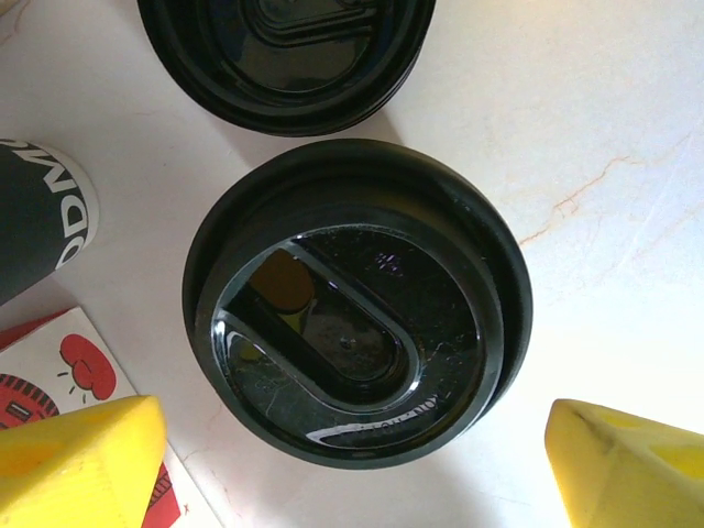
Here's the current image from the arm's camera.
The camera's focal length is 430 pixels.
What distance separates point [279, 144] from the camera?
20.4 cm
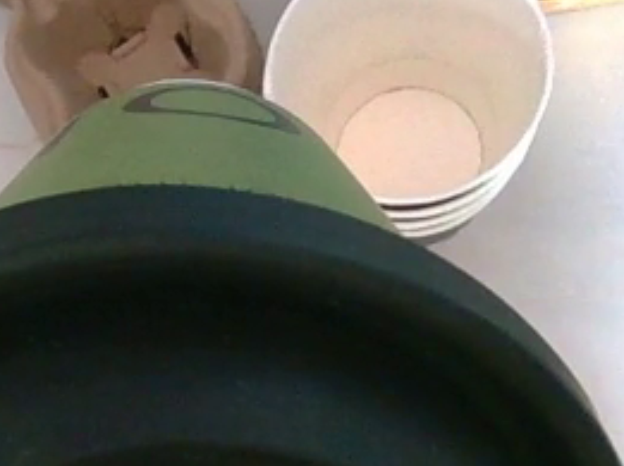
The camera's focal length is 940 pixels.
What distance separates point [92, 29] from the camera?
45.3 cm
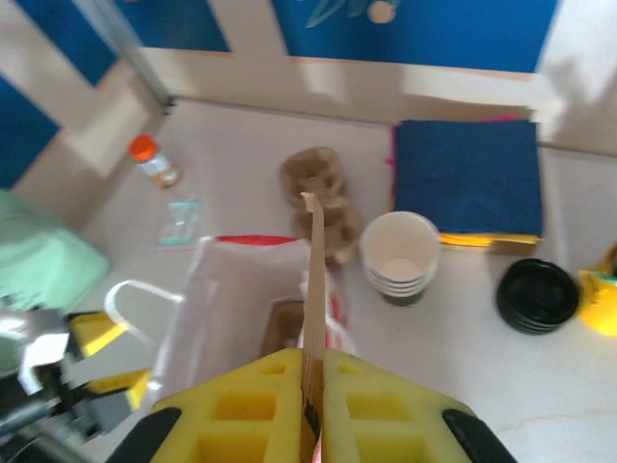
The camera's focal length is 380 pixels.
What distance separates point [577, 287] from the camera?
46.3 cm
